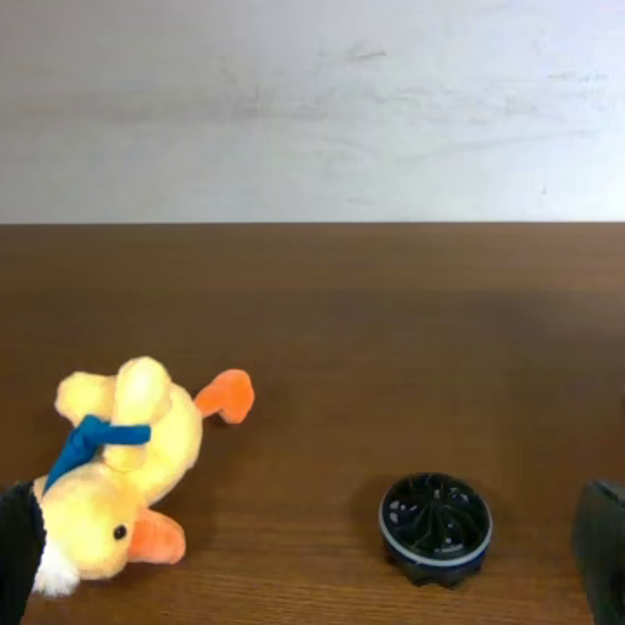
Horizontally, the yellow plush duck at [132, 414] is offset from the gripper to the left.
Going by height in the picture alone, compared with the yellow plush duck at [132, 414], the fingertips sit lower.
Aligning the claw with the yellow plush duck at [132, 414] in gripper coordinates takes 8.7 cm left and 9.3 cm down.
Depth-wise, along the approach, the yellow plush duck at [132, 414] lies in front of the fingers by 15.6 cm.
